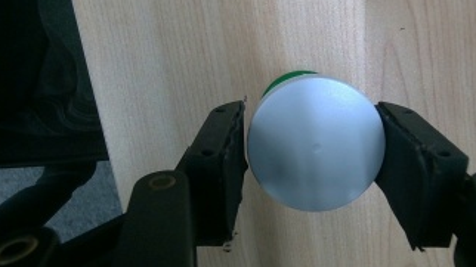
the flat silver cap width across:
3.9 cm
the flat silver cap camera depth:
8.8 cm
